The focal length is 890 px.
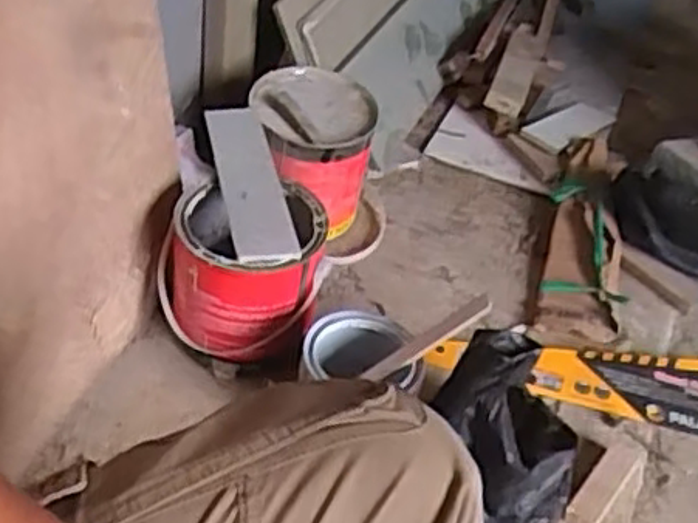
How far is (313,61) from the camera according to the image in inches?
43.35

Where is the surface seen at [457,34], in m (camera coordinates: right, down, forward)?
(0.171, -0.362, 1.419)

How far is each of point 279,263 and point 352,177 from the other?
0.722ft

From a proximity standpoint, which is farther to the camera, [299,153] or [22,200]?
[299,153]

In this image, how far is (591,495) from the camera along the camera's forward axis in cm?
86.7

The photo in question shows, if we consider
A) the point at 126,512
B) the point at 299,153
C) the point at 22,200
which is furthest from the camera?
the point at 299,153

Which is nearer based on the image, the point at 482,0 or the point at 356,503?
the point at 356,503

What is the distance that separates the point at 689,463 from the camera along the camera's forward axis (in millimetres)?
922

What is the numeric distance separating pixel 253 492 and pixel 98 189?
467mm

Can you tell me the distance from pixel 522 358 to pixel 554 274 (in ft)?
0.915

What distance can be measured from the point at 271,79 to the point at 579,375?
473 millimetres

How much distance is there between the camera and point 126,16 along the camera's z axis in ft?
2.488

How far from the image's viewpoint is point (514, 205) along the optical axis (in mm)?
1185

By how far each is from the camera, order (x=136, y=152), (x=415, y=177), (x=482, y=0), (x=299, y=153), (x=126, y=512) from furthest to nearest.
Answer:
1. (x=482, y=0)
2. (x=415, y=177)
3. (x=299, y=153)
4. (x=136, y=152)
5. (x=126, y=512)

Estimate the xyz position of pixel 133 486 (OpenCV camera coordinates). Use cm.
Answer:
(-10.2, 10.6, 42.0)

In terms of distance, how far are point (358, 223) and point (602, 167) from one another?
359 millimetres

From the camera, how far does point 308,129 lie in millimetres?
996

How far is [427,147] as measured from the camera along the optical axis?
1.299m

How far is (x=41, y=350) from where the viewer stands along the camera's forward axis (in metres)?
0.774

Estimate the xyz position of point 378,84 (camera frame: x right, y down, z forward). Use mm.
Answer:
(41, -247, 1236)

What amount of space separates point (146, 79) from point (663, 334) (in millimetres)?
629

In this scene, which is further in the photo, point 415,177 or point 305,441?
point 415,177

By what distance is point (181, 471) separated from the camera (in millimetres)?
424
